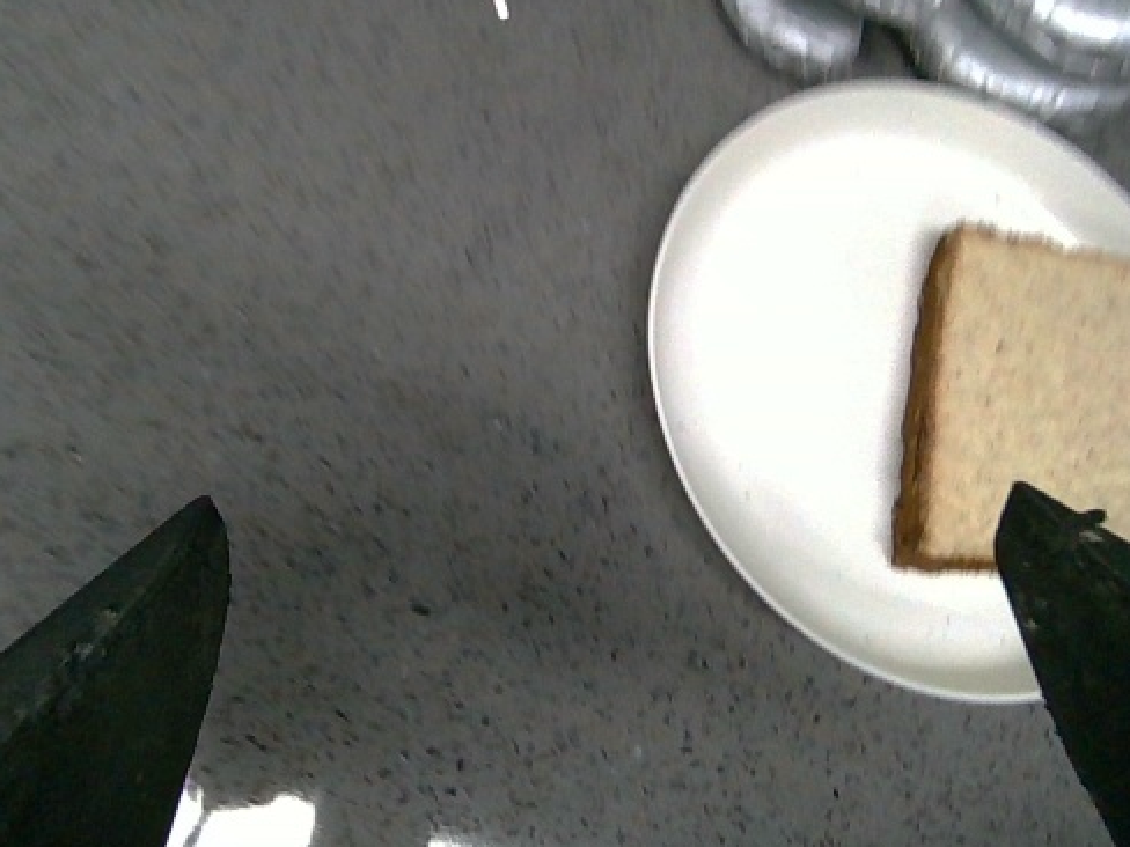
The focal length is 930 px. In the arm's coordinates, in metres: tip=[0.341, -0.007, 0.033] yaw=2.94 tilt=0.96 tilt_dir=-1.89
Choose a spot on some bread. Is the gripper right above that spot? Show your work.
Bread: at (1084, 376)
Going straight down, the gripper lands at: (448, 667)
Gap right in the picture ≈ 0.186 m
Gap up in the picture ≈ 0.085 m
Picture right, in the arm's axes = (cos(yaw), sin(yaw)) = (cos(2.94), sin(2.94)) = (-0.980, 0.200)
Picture up, in the arm's axes = (-sin(yaw), cos(yaw)) = (-0.200, -0.980)
Move = gap right × picture right + gap up × picture up = 0.186 × (-0.980, 0.200) + 0.085 × (-0.200, -0.980) = (-0.199, -0.046) m
Target = tip + move = (0.341, -0.007) + (-0.199, -0.046) = (0.142, -0.053) m
Distance to move = √((-0.199)² + (-0.046)²) = 0.204 m
Lined up (within 0.02 m)? 0.204 ≥ 0.02, so no
